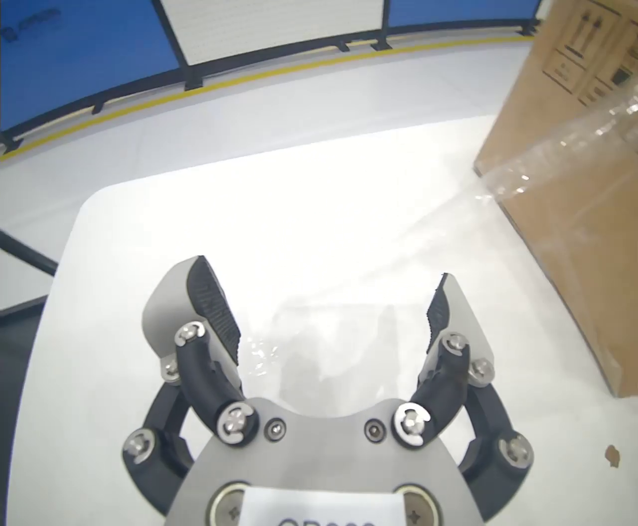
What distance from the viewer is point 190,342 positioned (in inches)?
2.81

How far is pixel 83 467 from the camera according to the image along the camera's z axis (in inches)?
5.67

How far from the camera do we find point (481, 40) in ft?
5.96

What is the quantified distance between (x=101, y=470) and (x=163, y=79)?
2.28 metres

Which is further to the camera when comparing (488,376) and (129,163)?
(129,163)

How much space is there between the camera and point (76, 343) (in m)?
0.19

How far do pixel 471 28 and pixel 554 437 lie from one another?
2.92m

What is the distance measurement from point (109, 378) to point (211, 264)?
11.6cm

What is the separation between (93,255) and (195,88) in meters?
2.00

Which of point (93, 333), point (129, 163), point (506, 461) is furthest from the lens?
point (129, 163)

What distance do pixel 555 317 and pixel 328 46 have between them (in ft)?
7.51

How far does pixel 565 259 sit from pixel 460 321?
0.496 ft

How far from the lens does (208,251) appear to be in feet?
0.73

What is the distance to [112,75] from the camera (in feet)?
4.79

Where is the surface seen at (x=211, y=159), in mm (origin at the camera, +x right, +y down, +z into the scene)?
(-604, -551, 1235)

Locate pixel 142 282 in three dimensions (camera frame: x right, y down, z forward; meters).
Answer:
(-0.168, 0.018, 0.211)

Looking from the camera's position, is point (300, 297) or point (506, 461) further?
point (300, 297)

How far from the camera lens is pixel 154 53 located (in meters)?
1.45

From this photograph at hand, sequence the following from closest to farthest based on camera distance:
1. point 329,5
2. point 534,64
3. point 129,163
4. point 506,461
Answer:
point 506,461 → point 534,64 → point 129,163 → point 329,5

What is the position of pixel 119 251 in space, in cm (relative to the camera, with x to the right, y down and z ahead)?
(-20.7, -1.1, 22.9)

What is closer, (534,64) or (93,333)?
(534,64)

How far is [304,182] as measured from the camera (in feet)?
0.85

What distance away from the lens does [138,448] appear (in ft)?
0.20
